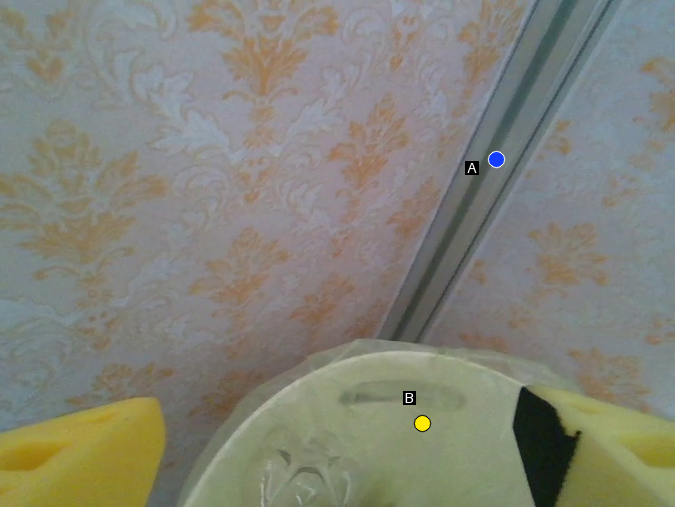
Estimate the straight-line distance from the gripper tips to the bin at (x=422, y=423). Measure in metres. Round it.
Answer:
around 0.23 metres
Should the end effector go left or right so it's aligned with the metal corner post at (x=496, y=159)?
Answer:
right
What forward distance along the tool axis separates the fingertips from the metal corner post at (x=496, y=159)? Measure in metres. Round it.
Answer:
around 0.21 metres
